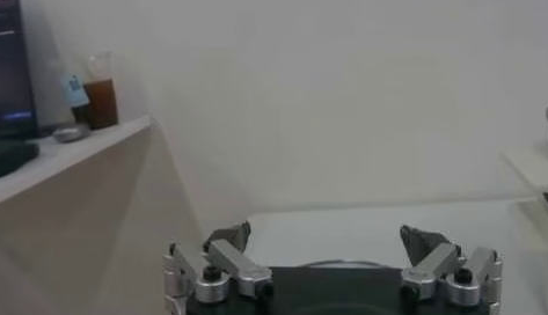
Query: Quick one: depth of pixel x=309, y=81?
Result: Its depth is about 642 mm.
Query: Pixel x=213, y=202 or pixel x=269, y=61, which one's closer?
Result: Pixel x=269, y=61, I think.
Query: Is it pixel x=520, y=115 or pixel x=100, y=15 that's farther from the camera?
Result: The more distant is pixel x=100, y=15.
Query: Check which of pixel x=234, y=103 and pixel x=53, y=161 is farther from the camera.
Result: pixel x=234, y=103
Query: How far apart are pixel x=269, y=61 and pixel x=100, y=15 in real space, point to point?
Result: It's about 320 mm.
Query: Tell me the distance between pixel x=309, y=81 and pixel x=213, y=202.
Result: Roughly 306 mm in a straight line.
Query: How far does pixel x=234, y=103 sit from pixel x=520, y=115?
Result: 482 mm
